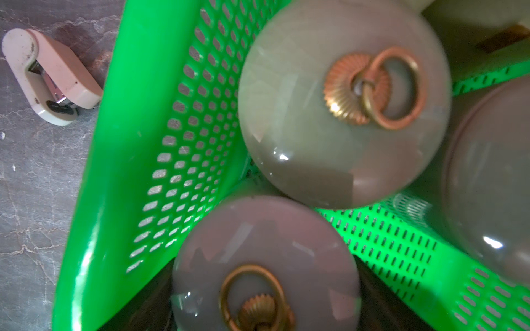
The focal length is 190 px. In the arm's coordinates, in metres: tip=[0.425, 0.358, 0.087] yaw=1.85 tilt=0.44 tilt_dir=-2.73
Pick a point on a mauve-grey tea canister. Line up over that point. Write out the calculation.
Mauve-grey tea canister: pixel (264, 243)
Spot straight below the gripper: (262, 268)
Gap right in the image ≈ 0.002 m
Gap up in the image ≈ 0.024 m
Image right, in the arm's axes = (cos(yaw), sin(yaw)) = (cos(1.85), sin(1.85)) = (-0.276, 0.961)
Image up, in the arm's axes = (-sin(yaw), cos(yaw)) = (-0.961, -0.276)
Move = gap right × image right + gap up × image up = 0.002 × (-0.276, 0.961) + 0.024 × (-0.961, -0.276) = (-0.024, -0.005) m
Goal = tip + move = (0.425, 0.358) + (-0.024, -0.005) = (0.401, 0.353) m
Length of the move = √((-0.024)² + (-0.005)²) = 0.025 m
Already lined up (within 0.02 m)? 0.025 ≥ 0.02, so no
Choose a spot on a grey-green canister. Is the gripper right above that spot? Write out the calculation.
Grey-green canister: pixel (329, 114)
Spot straight below the gripper: (262, 268)
Gap right in the image ≈ 0.026 m
Gap up in the image ≈ 0.069 m
Image right, in the arm's axes = (cos(yaw), sin(yaw)) = (cos(1.85), sin(1.85)) = (-0.276, 0.961)
Image up, in the arm's axes = (-sin(yaw), cos(yaw)) = (-0.961, -0.276)
Move = gap right × image right + gap up × image up = 0.026 × (-0.276, 0.961) + 0.069 × (-0.961, -0.276) = (-0.073, 0.006) m
Goal = tip + move = (0.425, 0.358) + (-0.073, 0.006) = (0.352, 0.364) m
Length of the move = √((-0.073)² + 0.006²) = 0.073 m
Lined up (within 0.02 m)? 0.073 ≥ 0.02, so no
